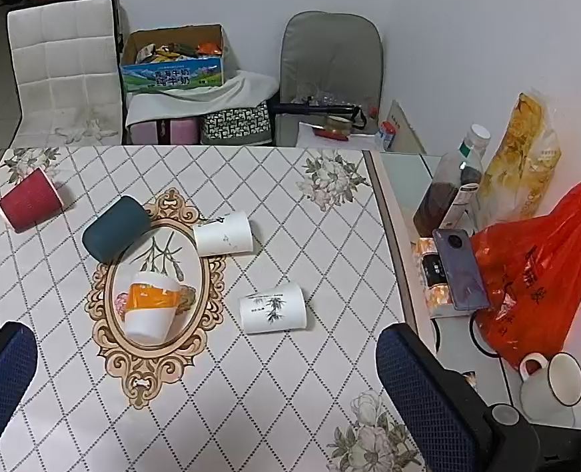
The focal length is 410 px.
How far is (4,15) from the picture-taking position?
2.73 m

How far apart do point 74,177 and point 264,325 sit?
0.47 meters

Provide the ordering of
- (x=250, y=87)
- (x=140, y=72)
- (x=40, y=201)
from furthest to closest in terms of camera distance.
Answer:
(x=250, y=87) → (x=140, y=72) → (x=40, y=201)

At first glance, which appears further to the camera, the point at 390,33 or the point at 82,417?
the point at 390,33

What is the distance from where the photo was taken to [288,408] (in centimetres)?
53.1

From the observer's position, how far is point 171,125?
126.7 cm

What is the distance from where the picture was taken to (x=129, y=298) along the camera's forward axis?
521mm

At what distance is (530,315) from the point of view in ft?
1.84

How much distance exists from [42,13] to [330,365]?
1.32m

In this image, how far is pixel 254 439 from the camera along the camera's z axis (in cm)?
49.5

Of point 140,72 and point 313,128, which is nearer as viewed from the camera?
point 140,72

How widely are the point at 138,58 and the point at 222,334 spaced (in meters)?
1.11

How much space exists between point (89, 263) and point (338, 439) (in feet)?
1.53

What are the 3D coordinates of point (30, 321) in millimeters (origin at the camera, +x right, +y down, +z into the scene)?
(-385, 137, 524)

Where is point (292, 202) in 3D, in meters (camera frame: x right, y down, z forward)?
(0.005, -0.062, 0.770)

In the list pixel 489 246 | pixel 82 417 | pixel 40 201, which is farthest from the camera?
pixel 489 246

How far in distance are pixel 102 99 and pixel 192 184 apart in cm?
79.9

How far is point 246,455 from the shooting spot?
480mm

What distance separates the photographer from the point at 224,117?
4.213 feet

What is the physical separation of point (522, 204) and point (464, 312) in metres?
0.22

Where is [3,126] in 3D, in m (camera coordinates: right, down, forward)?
(-1.539, -0.592, 1.783)

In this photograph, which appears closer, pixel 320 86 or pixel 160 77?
pixel 160 77

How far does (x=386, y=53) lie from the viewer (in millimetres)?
1413
